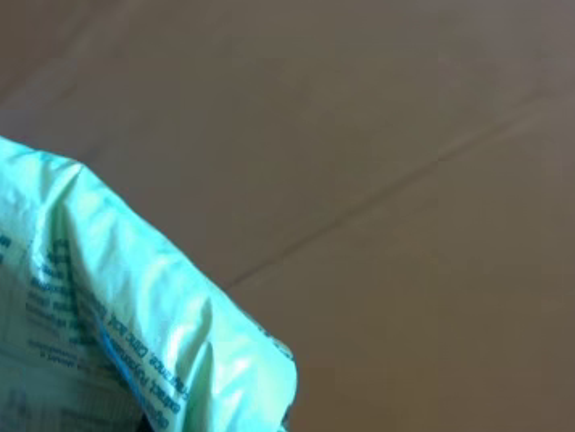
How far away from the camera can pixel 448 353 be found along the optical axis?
0.294 m

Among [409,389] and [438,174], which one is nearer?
[438,174]

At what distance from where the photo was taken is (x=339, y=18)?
0.232 m

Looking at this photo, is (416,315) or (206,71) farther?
(416,315)

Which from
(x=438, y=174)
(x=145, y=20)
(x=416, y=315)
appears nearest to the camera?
(x=145, y=20)

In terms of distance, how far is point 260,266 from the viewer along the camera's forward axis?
27.6cm

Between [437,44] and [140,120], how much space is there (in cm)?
13.7

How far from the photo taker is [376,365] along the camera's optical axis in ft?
0.975

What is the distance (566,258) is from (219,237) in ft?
0.565

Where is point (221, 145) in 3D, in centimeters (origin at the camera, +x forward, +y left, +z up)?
(25.2, 3.2, 3.4)

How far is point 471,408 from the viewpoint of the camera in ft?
1.008

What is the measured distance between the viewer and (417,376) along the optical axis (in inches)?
11.81

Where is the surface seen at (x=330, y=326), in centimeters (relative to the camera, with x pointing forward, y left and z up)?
(28.9, -2.3, -6.1)

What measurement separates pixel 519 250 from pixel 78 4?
0.240 m

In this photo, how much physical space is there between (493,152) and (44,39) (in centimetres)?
21.4

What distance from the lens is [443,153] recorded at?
0.832 ft

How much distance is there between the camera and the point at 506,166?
256 mm

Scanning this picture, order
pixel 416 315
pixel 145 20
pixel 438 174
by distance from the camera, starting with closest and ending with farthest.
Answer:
pixel 145 20 → pixel 438 174 → pixel 416 315

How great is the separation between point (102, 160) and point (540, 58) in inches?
8.03

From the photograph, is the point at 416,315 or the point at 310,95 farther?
the point at 416,315

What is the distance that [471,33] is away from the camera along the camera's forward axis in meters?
0.235

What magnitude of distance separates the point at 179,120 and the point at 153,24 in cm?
4.3

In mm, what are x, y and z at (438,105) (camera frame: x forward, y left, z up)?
(246, -67, 49)
